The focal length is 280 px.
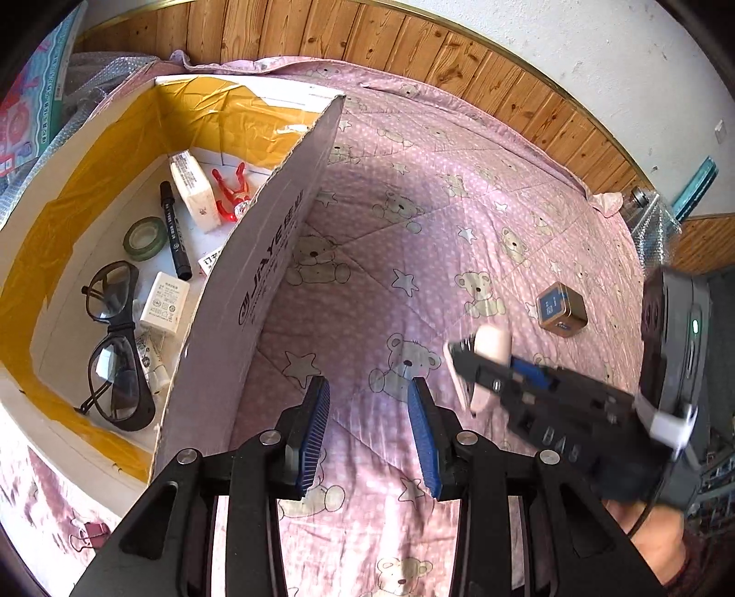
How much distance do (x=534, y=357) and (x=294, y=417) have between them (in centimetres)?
28.7

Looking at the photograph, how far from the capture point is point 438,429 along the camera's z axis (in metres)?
0.084

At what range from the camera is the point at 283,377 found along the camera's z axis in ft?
0.654

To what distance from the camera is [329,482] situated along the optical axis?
17.3 centimetres

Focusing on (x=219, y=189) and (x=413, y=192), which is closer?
(x=219, y=189)

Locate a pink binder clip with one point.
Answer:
[87,535]

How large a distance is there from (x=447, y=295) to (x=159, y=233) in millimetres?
293

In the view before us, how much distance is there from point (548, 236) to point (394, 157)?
292 millimetres

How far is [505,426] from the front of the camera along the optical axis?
231 mm

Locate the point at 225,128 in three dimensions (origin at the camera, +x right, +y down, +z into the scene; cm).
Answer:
(-15.2, -19.6, 22.9)

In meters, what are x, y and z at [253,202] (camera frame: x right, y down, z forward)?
(-0.047, -0.045, 0.104)

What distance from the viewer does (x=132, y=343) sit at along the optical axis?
0.497ft

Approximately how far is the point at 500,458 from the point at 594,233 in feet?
2.409

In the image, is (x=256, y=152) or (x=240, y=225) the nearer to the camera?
(x=240, y=225)

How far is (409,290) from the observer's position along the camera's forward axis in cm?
26.5

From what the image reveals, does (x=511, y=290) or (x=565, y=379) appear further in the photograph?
(x=511, y=290)

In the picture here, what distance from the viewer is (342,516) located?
163 mm

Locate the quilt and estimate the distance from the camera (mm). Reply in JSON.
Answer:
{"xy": [437, 184], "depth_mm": 361}

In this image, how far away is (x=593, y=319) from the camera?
355 millimetres
